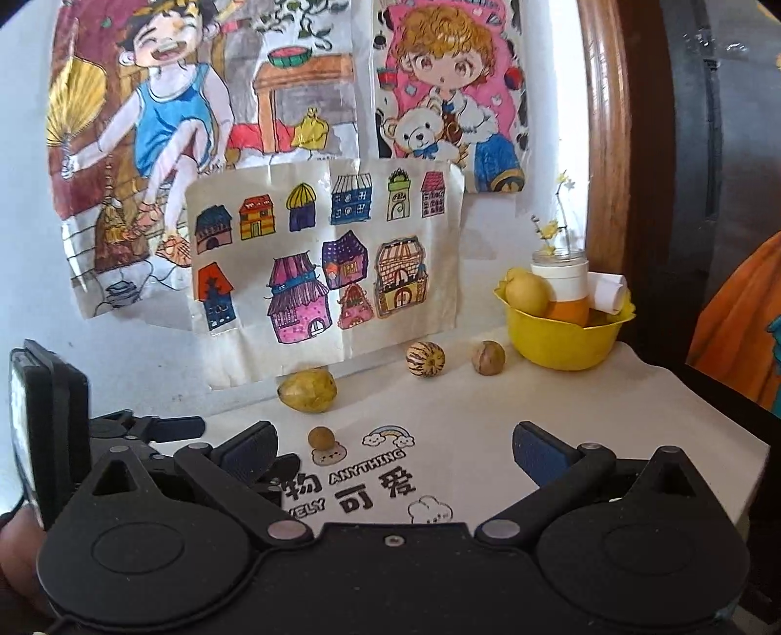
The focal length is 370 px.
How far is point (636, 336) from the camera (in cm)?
62.0
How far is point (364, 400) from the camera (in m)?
0.469
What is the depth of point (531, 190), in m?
0.531
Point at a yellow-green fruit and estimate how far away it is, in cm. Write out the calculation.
Location: (307, 391)
Edges: (277, 391), (336, 391)
Apparent size = 336 − 277 = 59 px
Real size ≈ 7.3 cm
Depth = focal length × real size ÷ apparent size = 370 × 7.3 ÷ 59 = 45.8 cm
